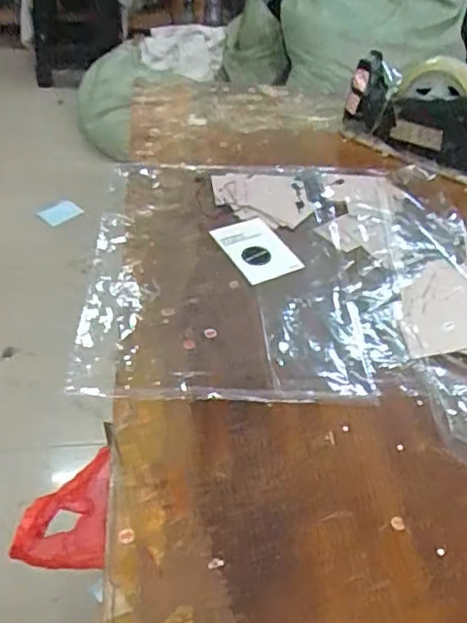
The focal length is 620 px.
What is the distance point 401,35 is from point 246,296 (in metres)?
1.528

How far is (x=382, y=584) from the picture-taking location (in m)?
0.388

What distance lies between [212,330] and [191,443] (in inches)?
4.63

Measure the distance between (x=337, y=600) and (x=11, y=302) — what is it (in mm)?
1427

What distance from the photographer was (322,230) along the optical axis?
2.192 feet

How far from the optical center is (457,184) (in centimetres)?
75.5

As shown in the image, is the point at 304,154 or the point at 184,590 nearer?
the point at 184,590

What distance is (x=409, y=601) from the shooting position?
1.253ft

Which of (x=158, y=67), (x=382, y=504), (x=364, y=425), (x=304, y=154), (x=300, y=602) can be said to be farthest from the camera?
(x=158, y=67)

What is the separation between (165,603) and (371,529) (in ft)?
0.477

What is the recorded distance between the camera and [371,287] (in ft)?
1.981

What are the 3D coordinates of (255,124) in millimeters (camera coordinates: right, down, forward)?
(30, -253, 842)

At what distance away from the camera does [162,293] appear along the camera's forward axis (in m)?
0.583

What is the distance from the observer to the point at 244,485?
0.438 meters

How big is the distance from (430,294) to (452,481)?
0.196 meters

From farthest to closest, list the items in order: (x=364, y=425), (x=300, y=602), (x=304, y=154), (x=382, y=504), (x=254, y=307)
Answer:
1. (x=304, y=154)
2. (x=254, y=307)
3. (x=364, y=425)
4. (x=382, y=504)
5. (x=300, y=602)

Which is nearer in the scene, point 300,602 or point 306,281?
point 300,602

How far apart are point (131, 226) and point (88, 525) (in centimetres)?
35.7

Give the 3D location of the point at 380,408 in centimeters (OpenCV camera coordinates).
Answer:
(12.0, 7.9, 49.5)

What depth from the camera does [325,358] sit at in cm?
52.7

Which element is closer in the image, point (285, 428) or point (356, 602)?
point (356, 602)

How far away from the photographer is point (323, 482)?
443 millimetres

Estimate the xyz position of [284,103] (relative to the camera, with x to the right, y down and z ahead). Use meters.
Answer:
(0.073, -0.296, 0.887)
